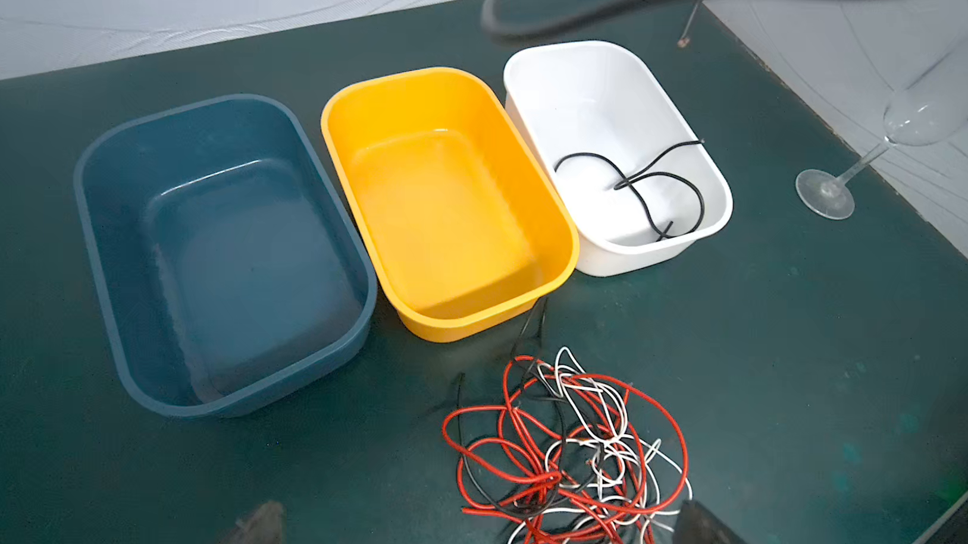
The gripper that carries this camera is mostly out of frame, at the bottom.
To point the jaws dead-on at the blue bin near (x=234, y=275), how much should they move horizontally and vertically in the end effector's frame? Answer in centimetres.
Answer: Left by 20.6cm, down by 4.6cm
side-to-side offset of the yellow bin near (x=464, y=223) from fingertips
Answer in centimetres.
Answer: Left by 1.2cm
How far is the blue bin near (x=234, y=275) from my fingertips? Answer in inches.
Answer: About 13.0in
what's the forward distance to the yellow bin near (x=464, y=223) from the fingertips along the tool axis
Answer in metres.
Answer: About 0.320m
